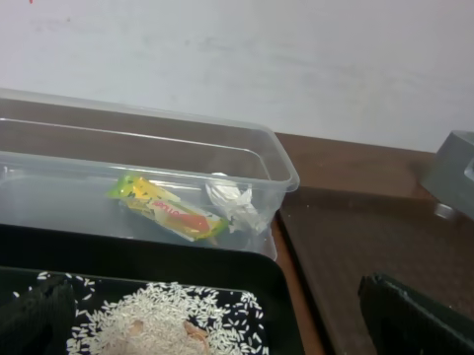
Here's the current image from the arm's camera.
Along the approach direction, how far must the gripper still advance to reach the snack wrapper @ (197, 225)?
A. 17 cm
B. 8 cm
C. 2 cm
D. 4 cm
A.
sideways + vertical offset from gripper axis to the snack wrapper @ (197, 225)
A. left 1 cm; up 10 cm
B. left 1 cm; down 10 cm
B.
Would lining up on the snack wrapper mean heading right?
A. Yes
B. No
B.
